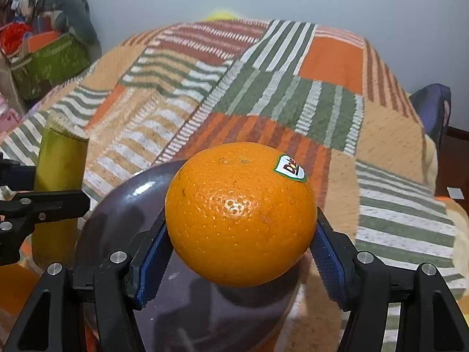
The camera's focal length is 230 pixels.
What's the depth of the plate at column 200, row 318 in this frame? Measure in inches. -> 5.3 in, roughly.
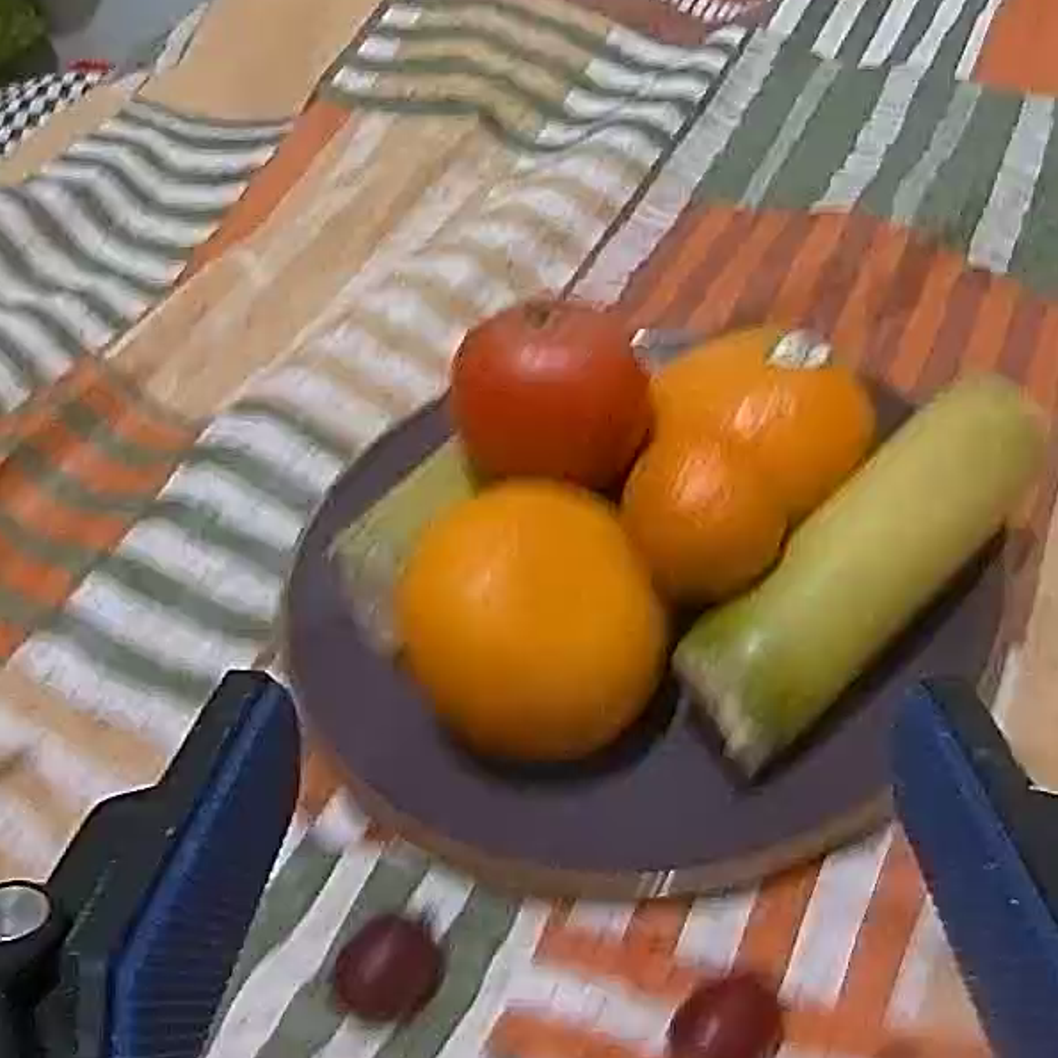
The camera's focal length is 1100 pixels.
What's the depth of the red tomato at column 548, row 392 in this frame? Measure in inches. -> 10.2 in, roughly.
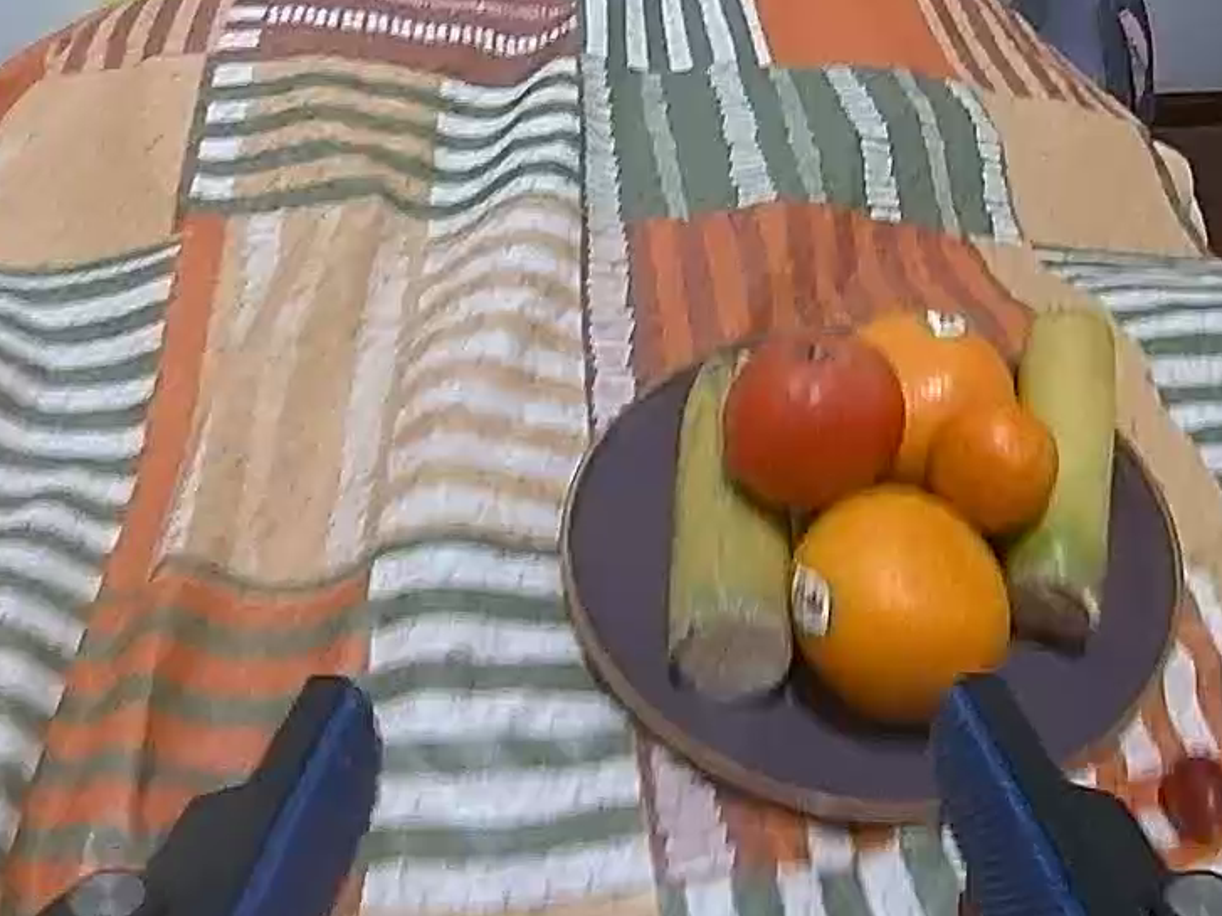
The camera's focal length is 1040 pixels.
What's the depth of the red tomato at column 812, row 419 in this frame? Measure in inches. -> 10.6 in, roughly.
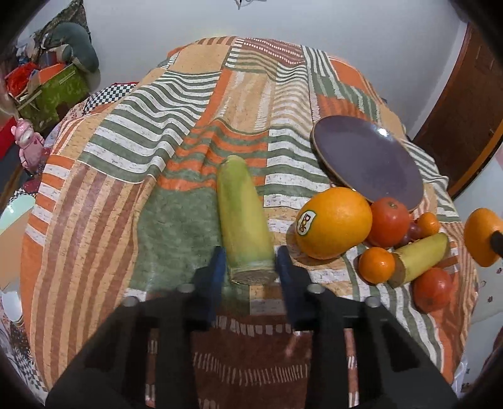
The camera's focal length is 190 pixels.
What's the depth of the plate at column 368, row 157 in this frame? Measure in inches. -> 9.8 in, roughly.
